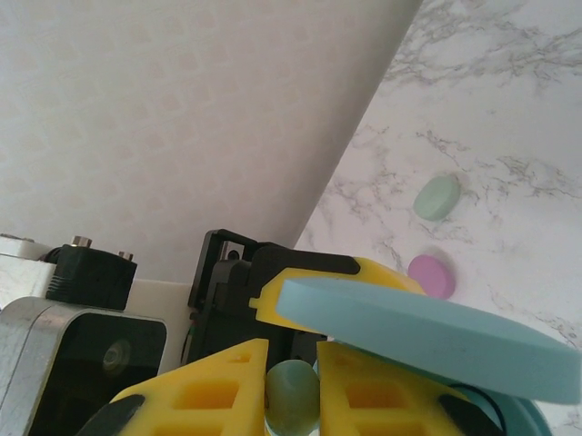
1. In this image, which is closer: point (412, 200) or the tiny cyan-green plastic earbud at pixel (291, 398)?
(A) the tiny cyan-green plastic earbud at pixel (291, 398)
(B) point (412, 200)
A
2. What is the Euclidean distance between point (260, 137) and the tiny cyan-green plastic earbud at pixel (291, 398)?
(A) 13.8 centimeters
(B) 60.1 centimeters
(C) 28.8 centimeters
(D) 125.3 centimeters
B
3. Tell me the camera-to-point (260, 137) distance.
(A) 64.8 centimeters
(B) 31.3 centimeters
A
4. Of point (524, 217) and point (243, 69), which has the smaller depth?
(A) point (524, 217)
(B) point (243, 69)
A
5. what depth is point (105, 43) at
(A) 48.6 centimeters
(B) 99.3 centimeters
A
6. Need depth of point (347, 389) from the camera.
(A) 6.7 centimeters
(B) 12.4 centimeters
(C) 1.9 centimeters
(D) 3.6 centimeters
A
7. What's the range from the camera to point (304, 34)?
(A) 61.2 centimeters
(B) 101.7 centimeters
A
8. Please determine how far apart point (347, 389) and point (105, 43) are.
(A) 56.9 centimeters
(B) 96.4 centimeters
A
